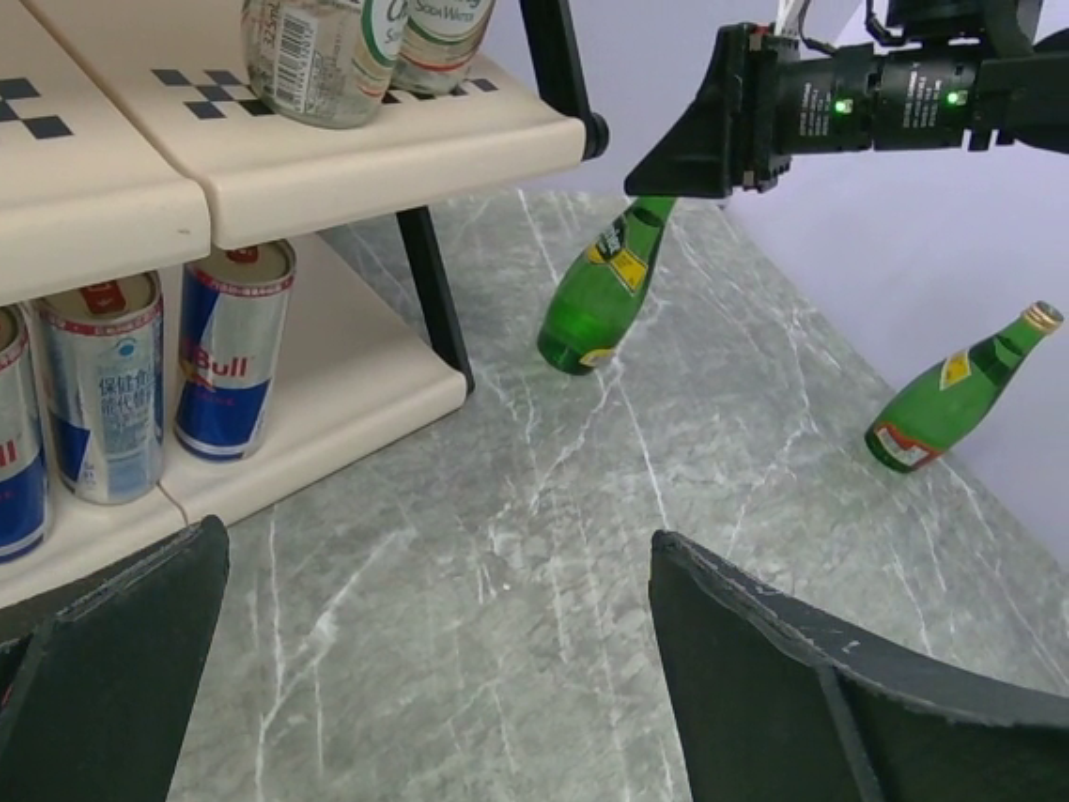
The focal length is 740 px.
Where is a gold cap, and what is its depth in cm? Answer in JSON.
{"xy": [1041, 314], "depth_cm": 60.7}
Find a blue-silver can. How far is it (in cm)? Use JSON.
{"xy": [98, 329], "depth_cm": 30.2}
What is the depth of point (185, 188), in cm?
25.0
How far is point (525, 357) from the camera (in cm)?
63.3
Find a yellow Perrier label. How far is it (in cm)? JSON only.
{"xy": [611, 252], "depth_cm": 55.9}
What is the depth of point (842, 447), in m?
0.713
